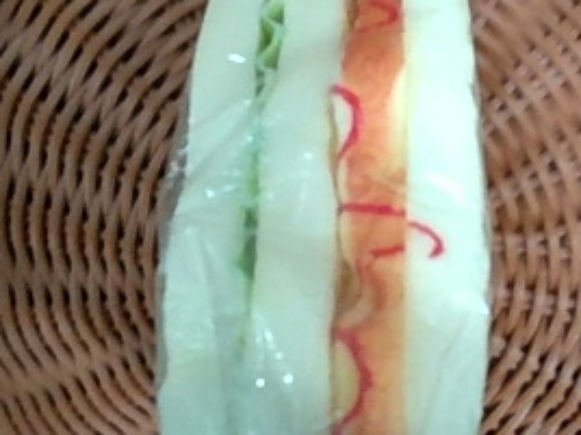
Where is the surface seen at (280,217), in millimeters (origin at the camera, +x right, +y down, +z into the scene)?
(-1, 0, 128)

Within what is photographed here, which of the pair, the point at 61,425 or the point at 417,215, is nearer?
the point at 417,215

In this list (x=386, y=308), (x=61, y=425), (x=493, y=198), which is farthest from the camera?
(x=61, y=425)

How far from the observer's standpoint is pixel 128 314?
229 millimetres

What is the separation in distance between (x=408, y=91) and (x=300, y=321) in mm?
39

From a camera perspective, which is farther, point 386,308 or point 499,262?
point 499,262

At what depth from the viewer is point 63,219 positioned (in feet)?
0.74

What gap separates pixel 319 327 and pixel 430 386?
1.8 centimetres

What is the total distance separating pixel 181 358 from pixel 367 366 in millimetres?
27

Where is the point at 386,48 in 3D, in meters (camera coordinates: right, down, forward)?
(0.016, -0.027, 0.135)

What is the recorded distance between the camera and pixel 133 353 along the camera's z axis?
0.23 meters

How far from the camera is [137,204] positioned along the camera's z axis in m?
0.22

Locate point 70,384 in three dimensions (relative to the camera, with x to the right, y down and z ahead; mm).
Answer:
(-56, 43, 236)

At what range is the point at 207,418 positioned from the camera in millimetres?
124

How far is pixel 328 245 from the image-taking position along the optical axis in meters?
0.13

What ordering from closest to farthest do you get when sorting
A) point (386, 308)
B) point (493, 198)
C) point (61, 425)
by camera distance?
point (386, 308) < point (493, 198) < point (61, 425)

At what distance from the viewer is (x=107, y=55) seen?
0.695 feet

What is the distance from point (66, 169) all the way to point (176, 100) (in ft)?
0.11

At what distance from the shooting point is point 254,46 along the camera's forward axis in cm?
14.4

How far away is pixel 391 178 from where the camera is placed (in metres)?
0.13

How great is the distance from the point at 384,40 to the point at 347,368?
0.05m

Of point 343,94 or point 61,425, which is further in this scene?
point 61,425

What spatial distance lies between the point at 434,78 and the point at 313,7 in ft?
0.09
